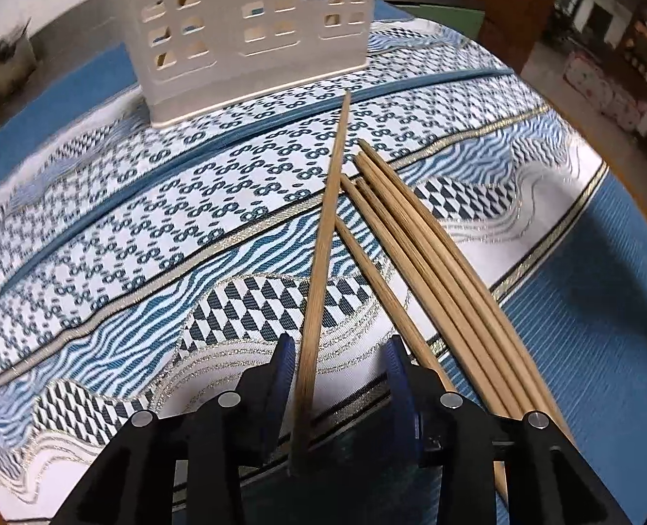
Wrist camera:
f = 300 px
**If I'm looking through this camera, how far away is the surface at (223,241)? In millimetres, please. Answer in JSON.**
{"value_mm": 147}

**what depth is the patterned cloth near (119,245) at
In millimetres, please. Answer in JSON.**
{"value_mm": 144}

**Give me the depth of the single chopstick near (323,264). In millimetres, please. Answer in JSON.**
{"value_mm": 142}

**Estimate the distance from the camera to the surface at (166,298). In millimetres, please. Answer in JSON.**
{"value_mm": 134}

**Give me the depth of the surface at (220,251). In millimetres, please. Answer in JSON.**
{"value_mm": 145}

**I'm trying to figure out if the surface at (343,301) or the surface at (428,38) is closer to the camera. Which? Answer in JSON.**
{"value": "surface at (343,301)"}

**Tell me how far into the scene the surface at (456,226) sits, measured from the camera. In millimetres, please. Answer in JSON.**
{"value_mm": 159}

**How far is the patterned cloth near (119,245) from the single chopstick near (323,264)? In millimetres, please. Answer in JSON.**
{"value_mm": 119}

